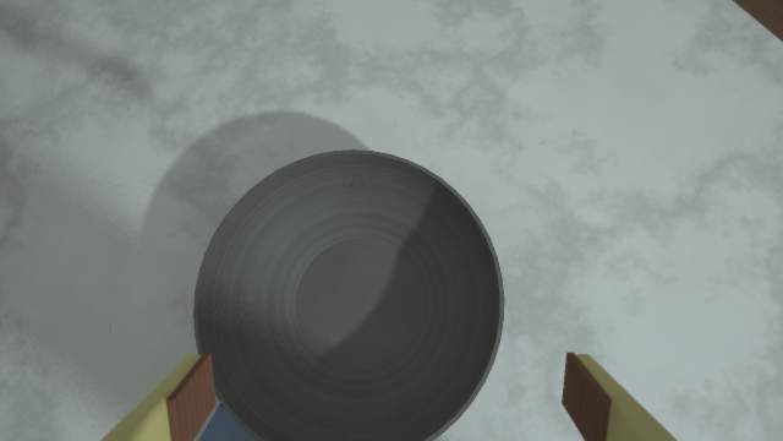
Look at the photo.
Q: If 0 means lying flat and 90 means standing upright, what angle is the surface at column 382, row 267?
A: 0°
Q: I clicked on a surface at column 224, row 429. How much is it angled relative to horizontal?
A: 0°
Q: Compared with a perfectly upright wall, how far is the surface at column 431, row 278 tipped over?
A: 61°
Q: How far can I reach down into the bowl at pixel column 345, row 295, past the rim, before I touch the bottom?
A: 6.3 cm
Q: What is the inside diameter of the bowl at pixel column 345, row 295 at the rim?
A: 20.3 cm
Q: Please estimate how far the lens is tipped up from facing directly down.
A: 15°
